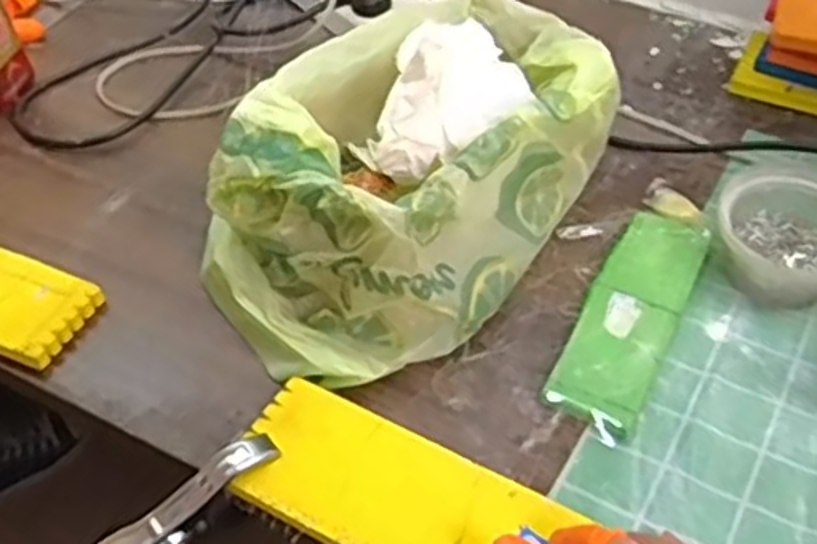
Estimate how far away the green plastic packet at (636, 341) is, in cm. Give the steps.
Endpoints: (701, 222), (602, 441)
True size ≈ 15.7 cm
Size in the image = √((701 - 602)² + (441 - 222)²) = 240 px
Focal length ≈ 910 px
Depth = focal length × true size / size in the image = 910 × 15.7 / 240 = 59.5 cm
